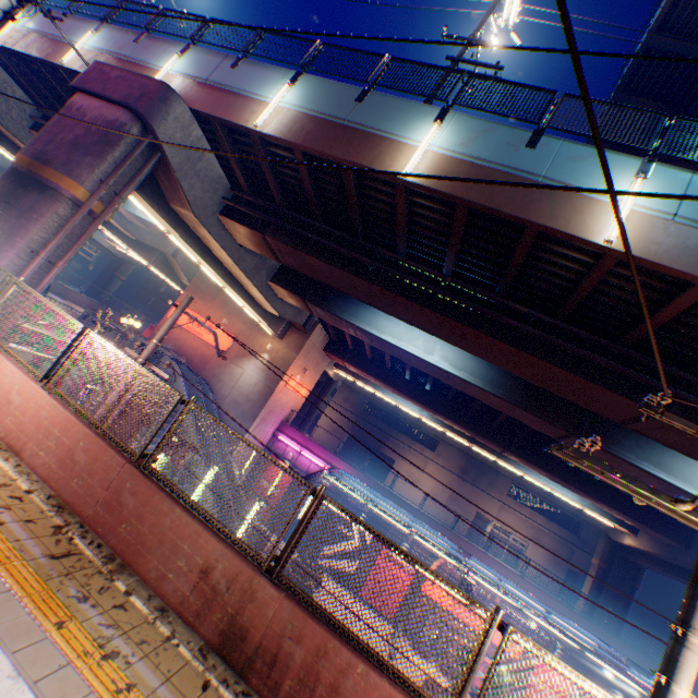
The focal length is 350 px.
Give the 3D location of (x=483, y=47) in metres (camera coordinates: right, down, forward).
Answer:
(1.88, -4.20, 4.86)

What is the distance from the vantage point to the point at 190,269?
3209 centimetres

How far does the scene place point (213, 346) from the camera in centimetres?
2738

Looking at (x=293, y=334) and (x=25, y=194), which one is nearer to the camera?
(x=25, y=194)

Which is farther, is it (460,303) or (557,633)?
(557,633)

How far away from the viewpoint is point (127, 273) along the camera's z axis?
167ft

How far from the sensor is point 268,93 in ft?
36.3

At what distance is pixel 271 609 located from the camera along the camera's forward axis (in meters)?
4.30

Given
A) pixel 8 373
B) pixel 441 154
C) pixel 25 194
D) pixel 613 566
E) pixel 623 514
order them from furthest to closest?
pixel 613 566, pixel 623 514, pixel 25 194, pixel 441 154, pixel 8 373

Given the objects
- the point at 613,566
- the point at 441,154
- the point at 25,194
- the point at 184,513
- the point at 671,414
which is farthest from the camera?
the point at 613,566

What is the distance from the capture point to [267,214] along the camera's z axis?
1399cm

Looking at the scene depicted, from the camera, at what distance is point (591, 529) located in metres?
40.0

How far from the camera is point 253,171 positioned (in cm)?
1334

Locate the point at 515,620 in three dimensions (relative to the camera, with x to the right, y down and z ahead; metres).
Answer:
(10.55, 17.19, 22.14)

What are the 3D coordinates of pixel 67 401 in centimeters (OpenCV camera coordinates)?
(-465, 87, 576)

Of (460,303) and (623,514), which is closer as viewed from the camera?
(460,303)

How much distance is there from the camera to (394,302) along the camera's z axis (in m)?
12.5

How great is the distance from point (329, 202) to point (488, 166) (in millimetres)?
5446

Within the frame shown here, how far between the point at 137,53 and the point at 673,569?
40.8 m

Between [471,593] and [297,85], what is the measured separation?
58.5 ft

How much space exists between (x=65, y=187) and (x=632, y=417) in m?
18.0

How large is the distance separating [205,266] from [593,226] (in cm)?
1621

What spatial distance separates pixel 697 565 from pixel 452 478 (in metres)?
44.5
